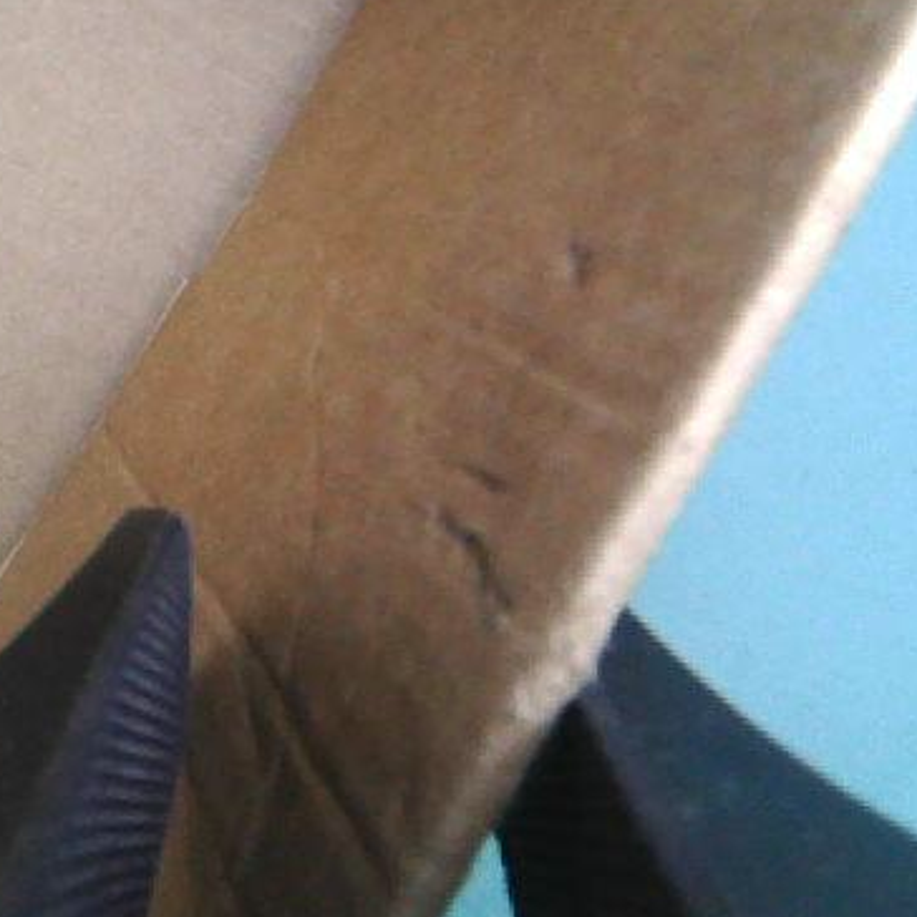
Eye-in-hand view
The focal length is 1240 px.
The box near (578, 233) is on the left or the right of the end effector?
Answer:
Right, judging by the image.
I'm the arm. In my wrist camera, how far is the box near (578, 233) above or below where I'm pointing?
Answer:
Offset is 3.9 cm up.
